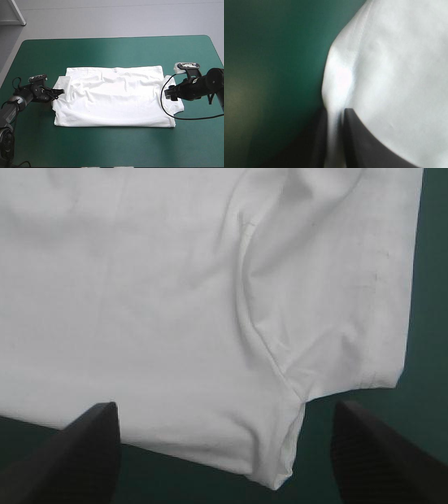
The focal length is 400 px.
estimated 3D distance, the T-shirt at <163, 269> to pixel <447, 175>:
19.4 cm
the T-shirt at <163, 269> depth:
28.7 cm
pixel <443, 501> or pixel <447, 175> nearer camera:
pixel <443, 501>
pixel <265, 168> depth (from camera):
27.3 cm
depth reading for pixel <135, 212>:
28.9 cm
point-to-point distance pixel <320, 246>–pixel <443, 501>:
21.7 cm
measured depth of pixel <280, 466>:
27.7 cm
